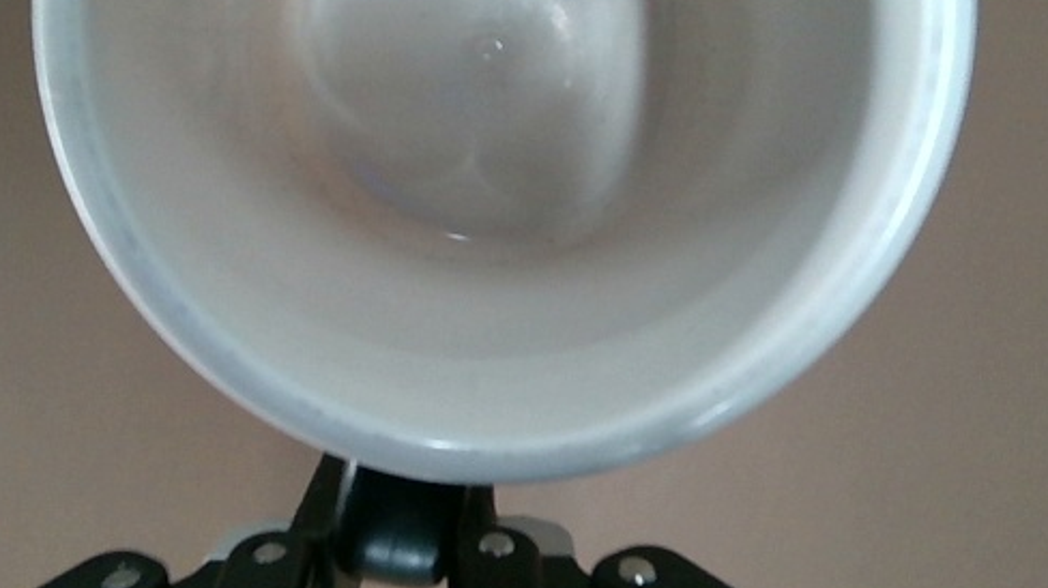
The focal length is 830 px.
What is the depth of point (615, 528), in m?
0.255
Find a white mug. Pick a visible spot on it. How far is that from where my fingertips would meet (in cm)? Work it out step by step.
Where the fingertips would meet: pixel (407, 479), depth ~ 16.4 cm
White mug: pixel (503, 22), depth ~ 16.2 cm
Ahead = object depth - fingertip depth = 16.2 - 16.4 = -0.2 cm
Right of the fingertips ~ 1.9 cm
Down from the fingertips ~ -9.0 cm
Total distance = sqrt(ahead**2 + right**2 + down**2) = sqrt((-0.2)**2 + 1.9**2 + (-9.0)**2) = 9.2 cm
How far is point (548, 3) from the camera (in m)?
0.161
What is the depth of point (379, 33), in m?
0.161
